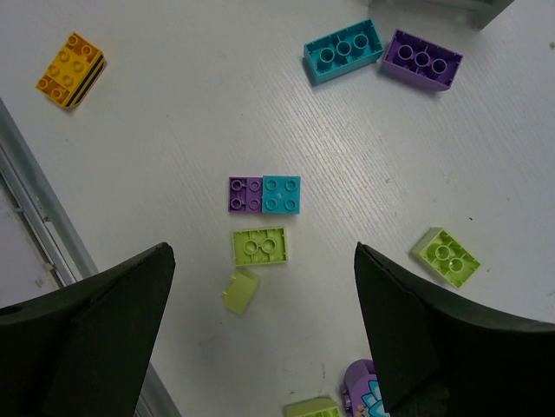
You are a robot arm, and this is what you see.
Question: Can you estimate how wide the lime green brick at (260, 247) actually is?
A. 7 cm
B. 3 cm
Answer: B. 3 cm

Question: Please, the length of the lime green brick at (260, 247)?
A. 5 cm
B. 10 cm
Answer: A. 5 cm

Question: Guess how far the purple brick at (423, 59) is from the lens.
A. 8 cm
B. 4 cm
C. 15 cm
D. 30 cm
Answer: D. 30 cm

Question: Please tell me the depth of the long teal brick at (345, 49) as seen from the camera.
A. 31 cm
B. 50 cm
Answer: A. 31 cm

Question: Taking depth into account, what's the distance between the lime green brick at (260, 247) and the long teal brick at (345, 49)?
A. 41 cm
B. 20 cm
C. 28 cm
D. 60 cm
Answer: B. 20 cm

